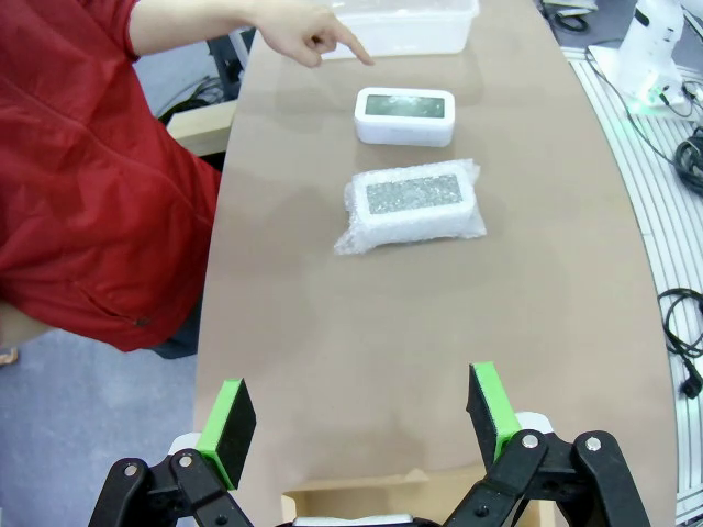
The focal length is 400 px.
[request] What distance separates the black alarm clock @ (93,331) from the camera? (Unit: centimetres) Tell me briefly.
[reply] There isn't a black alarm clock in this view.
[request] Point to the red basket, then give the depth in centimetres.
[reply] I don't see a red basket.
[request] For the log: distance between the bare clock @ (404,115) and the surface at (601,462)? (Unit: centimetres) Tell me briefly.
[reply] That's roughly 50.4 cm.
